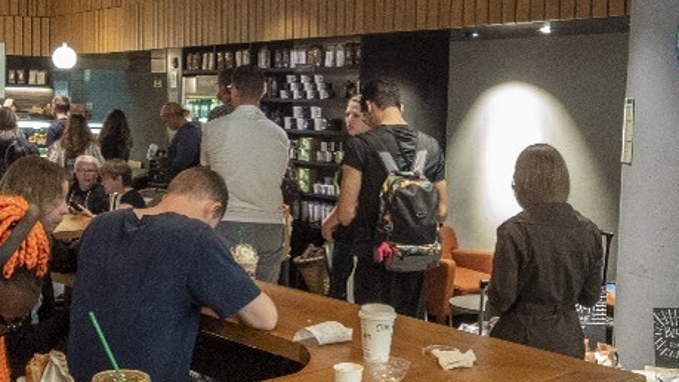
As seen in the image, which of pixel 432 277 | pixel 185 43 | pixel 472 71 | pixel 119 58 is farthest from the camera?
pixel 119 58

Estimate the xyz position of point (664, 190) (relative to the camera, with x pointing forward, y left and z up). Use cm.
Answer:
(458, -141, 0)

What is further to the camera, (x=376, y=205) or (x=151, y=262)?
(x=376, y=205)

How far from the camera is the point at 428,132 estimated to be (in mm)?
8617

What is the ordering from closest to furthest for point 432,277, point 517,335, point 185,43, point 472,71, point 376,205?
1. point 517,335
2. point 376,205
3. point 432,277
4. point 472,71
5. point 185,43

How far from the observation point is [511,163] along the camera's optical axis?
8.16m

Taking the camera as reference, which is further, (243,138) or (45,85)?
(45,85)

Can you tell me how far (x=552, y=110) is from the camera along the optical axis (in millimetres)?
7832

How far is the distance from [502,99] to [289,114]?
2603 mm

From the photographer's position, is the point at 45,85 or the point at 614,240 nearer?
the point at 614,240

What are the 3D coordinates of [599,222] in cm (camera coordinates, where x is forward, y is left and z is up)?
(743, -184, -23)

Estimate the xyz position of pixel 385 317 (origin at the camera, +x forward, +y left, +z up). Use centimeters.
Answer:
(278, -12, -34)

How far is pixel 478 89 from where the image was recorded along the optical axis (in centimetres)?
841

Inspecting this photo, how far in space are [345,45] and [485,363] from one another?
258 inches

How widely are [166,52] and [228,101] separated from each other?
6.78 m

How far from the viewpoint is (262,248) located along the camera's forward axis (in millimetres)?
5369

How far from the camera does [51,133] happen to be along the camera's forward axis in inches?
426

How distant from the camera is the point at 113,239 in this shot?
9.67 ft

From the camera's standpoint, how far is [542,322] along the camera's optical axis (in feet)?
12.9

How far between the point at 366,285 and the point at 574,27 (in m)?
3.32

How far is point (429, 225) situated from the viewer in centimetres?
497

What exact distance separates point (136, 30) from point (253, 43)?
2.72 metres

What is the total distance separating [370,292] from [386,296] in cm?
8
